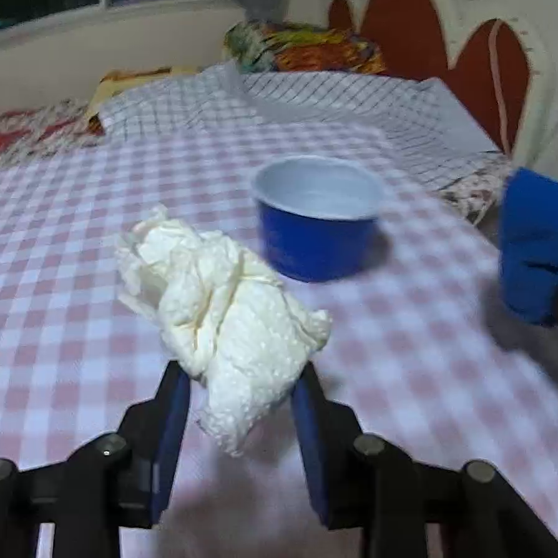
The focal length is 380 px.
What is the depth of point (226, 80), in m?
1.12
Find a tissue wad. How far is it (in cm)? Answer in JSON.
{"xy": [225, 316], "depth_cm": 11.8}
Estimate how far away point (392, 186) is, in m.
0.32
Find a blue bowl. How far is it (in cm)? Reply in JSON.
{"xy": [333, 240], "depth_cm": 20.8}
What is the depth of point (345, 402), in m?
0.16
